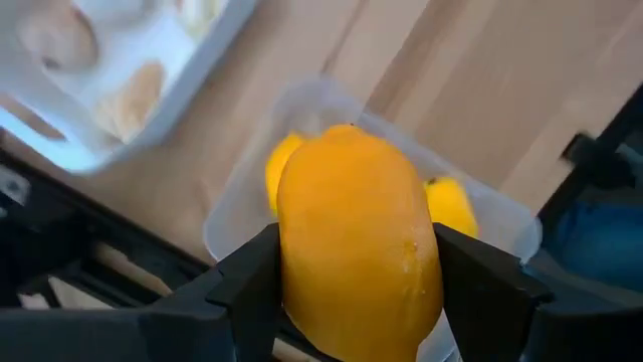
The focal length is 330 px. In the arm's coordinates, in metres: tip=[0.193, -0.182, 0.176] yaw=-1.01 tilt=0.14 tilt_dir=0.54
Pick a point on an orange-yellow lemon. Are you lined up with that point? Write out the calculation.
Orange-yellow lemon: at (358, 241)
Spot straight below the gripper: (354, 240)
Offset right in the image ≈ -0.001 m
Offset up in the image ≈ 0.009 m
Image right, in the arm's axes = (cos(yaw), sin(yaw)) = (cos(-1.01), sin(-1.01)) = (0.532, -0.847)
Image up, in the arm's axes = (-sin(yaw), cos(yaw)) = (0.847, 0.532)
Move = offset right · image right + offset up · image up = -0.001 · (0.532, -0.847) + 0.009 · (0.847, 0.532) = (0.007, 0.006) m
New position = tip + move = (0.193, -0.182) + (0.007, 0.006) = (0.200, -0.176) m
Distance to move = √(0.007² + 0.006²) = 0.009 m
Lined up (within 0.02 m)? 0.009 < 0.02, so yes
